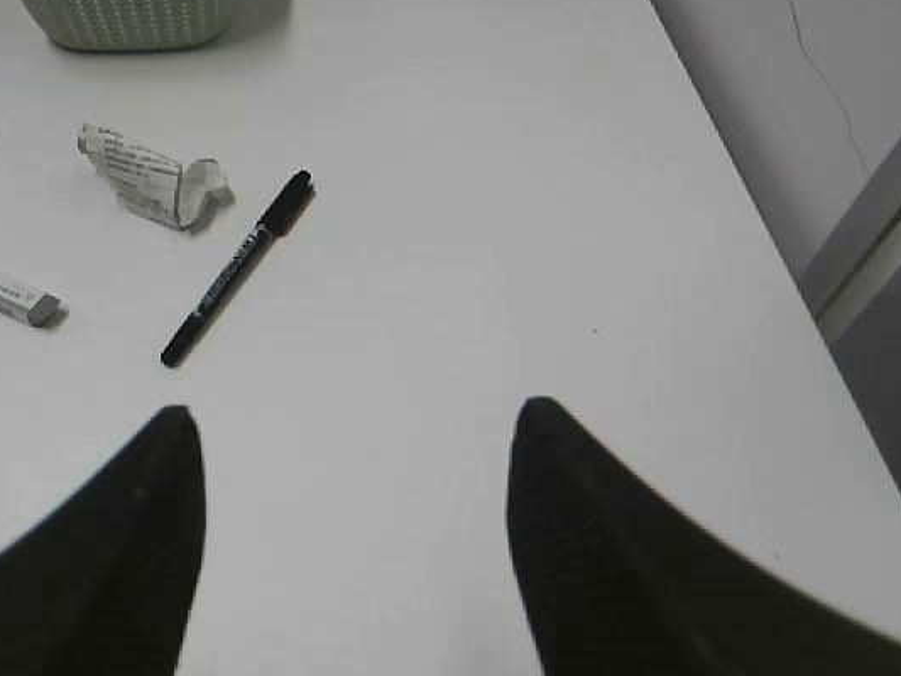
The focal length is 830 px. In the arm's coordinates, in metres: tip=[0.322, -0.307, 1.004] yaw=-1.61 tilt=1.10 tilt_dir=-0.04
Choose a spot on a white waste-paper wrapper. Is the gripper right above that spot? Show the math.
White waste-paper wrapper: at (166, 191)
Going straight down, the gripper lands: below the image
Gap right in the image ≈ -0.096 m
Gap up in the image ≈ 0.254 m
Image right, in the arm's axes = (cos(yaw), sin(yaw)) = (cos(-1.61), sin(-1.61)) = (-0.039, -0.999)
Image up, in the arm's axes = (-sin(yaw), cos(yaw)) = (0.999, -0.039)
Move = gap right × image right + gap up × image up = -0.096 × (-0.039, -0.999) + 0.254 × (0.999, -0.039) = (0.257, 0.086) m
Goal = tip + move = (0.322, -0.307) + (0.257, 0.086) = (0.579, -0.221) m
Distance to move = √(0.257² + 0.086²) = 0.271 m
Lined up (within 0.02 m)? 0.271 ≥ 0.02, so no
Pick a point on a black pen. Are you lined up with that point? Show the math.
Black pen: at (274, 223)
Going straight down, the gripper lands: below the image
Gap right in the image ≈ -0.042 m
Gap up in the image ≈ 0.248 m
Image right, in the arm's axes = (cos(yaw), sin(yaw)) = (cos(-1.61), sin(-1.61)) = (-0.039, -0.999)
Image up, in the arm's axes = (-sin(yaw), cos(yaw)) = (0.999, -0.039)
Move = gap right × image right + gap up × image up = -0.042 × (-0.039, -0.999) + 0.248 × (0.999, -0.039) = (0.249, 0.032) m
Goal = tip + move = (0.322, -0.307) + (0.249, 0.032) = (0.571, -0.275) m
Distance to move = √(0.249² + 0.032²) = 0.251 m
Lined up (within 0.02 m)? 0.251 ≥ 0.02, so no
